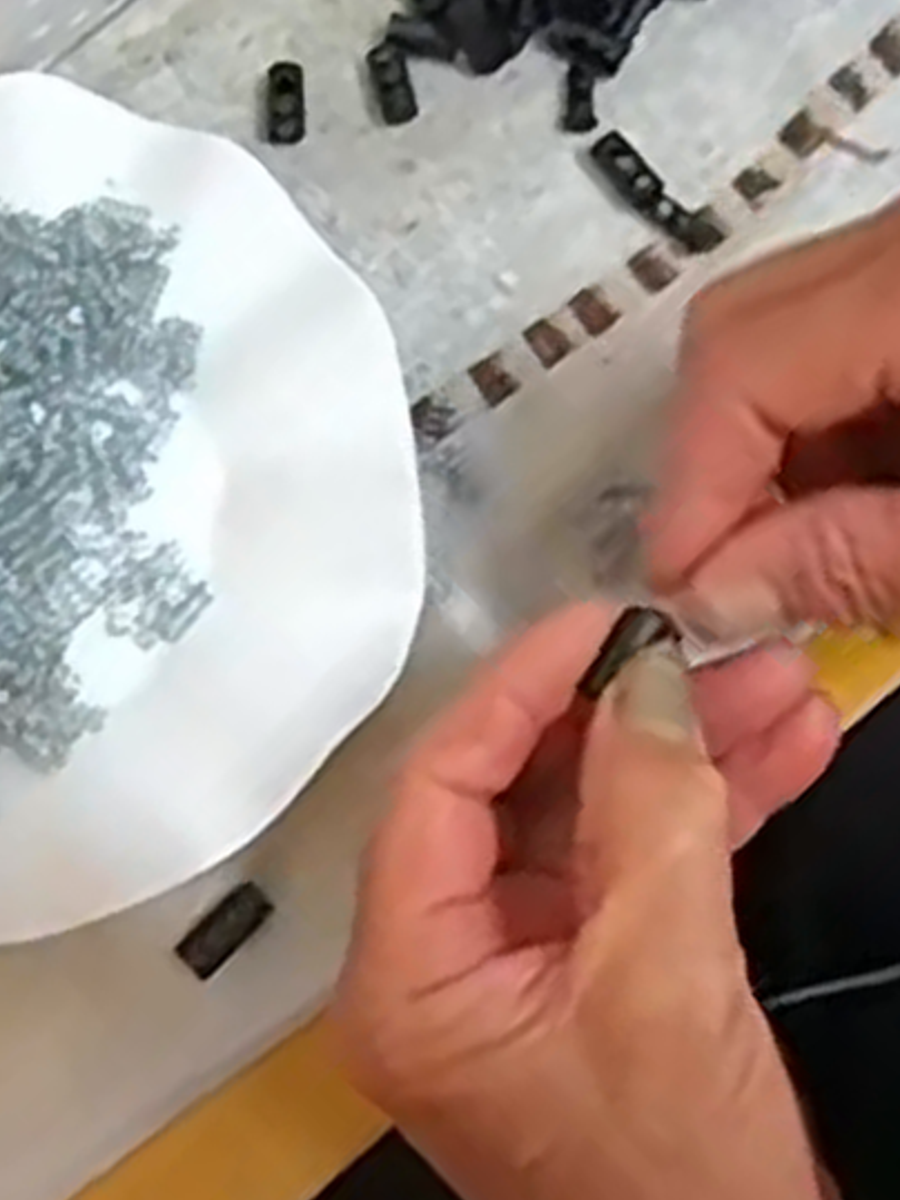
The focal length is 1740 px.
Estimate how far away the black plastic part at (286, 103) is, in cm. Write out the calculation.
Opposite edges: (281, 60), (284, 146)
Actual size ≈ 2.1 cm
Size in pixels = √((284 − 281)² + (146 − 60)²) = 86 px
Distance from the camera = focal length × actual size / size in pixels = 1740 × 2.1 / 86 = 42.5 cm
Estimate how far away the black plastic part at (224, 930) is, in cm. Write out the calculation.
Opposite edges: (263, 889), (186, 967)
Actual size ≈ 2.2 cm
Size in pixels = √((263 − 186)² + (967 − 889)²) = 110 px
Distance from the camera = focal length × actual size / size in pixels = 1740 × 2.2 / 110 = 34.8 cm
